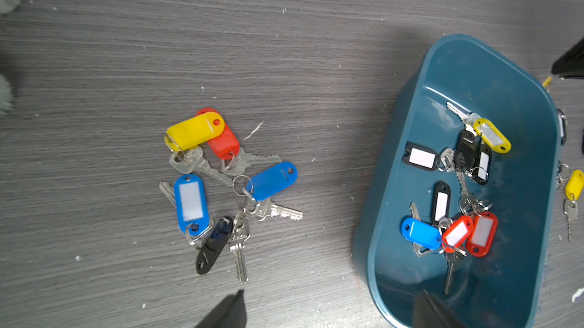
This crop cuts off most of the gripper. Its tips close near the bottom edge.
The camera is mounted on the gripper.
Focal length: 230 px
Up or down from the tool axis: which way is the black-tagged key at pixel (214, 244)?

Shift down.

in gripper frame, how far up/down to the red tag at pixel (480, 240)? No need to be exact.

It's 8 centimeters down.

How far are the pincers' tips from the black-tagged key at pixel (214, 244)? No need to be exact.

It's 13 centimeters.

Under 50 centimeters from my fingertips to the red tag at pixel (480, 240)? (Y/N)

Y.

